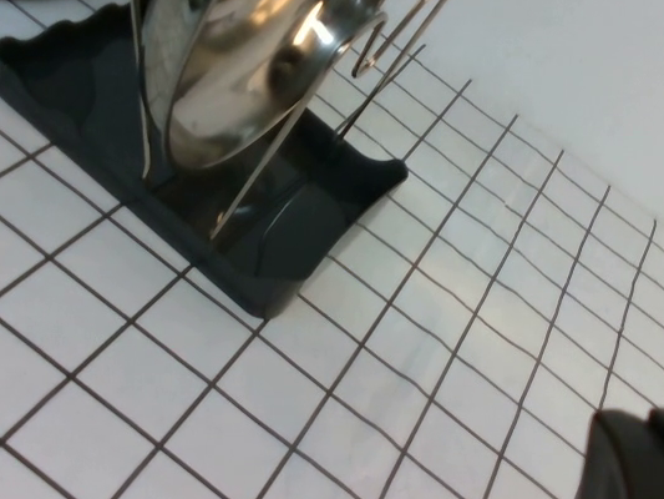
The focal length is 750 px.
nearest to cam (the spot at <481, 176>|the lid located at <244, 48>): lid located at <244, 48>
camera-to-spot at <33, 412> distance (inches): 12
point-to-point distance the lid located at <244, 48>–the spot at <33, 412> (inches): 8
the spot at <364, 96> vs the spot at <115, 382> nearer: spot at <115, 382>
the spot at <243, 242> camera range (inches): 17
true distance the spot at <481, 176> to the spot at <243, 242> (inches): 9
